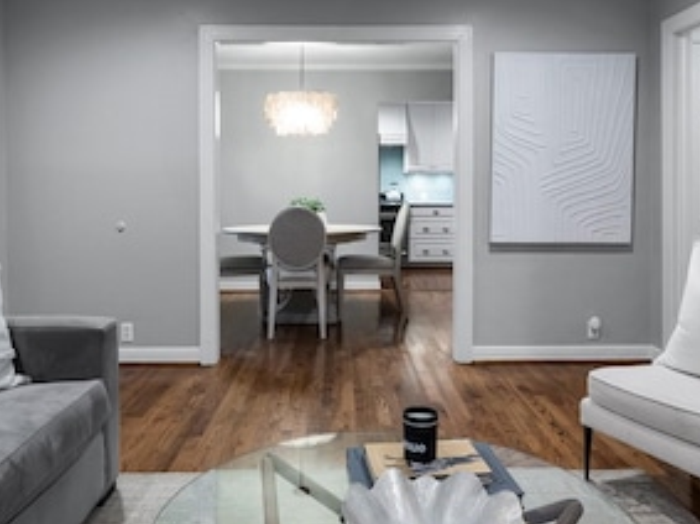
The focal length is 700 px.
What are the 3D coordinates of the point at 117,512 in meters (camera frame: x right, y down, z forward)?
(-0.77, 0.82, 2.40)

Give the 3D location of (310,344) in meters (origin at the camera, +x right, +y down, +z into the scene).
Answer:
(-0.28, 0.56, 4.90)

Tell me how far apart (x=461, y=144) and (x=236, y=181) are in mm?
4257

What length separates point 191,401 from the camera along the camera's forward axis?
11.9ft

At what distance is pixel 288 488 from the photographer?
5.69ft

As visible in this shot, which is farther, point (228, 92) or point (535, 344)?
point (228, 92)

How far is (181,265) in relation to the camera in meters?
4.21

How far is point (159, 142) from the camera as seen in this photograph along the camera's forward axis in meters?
4.13

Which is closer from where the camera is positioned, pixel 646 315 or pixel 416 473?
pixel 416 473

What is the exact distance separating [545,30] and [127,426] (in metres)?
3.18

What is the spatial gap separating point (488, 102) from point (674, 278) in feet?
4.88

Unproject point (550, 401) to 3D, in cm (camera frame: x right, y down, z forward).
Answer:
(101, 69, 359)

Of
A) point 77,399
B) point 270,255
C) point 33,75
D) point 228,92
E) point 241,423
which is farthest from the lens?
point 228,92

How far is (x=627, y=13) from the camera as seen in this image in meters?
4.09

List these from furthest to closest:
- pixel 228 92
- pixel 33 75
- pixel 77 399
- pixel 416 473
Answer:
1. pixel 228 92
2. pixel 33 75
3. pixel 77 399
4. pixel 416 473

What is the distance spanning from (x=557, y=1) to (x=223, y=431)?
10.1ft

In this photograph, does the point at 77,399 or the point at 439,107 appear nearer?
the point at 77,399

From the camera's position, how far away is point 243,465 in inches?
73.7

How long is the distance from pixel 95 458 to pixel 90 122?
8.06ft

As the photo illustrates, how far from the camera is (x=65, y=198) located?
417 cm

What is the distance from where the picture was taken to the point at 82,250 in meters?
4.21

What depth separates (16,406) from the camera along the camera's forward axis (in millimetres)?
1986

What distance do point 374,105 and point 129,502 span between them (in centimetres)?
613
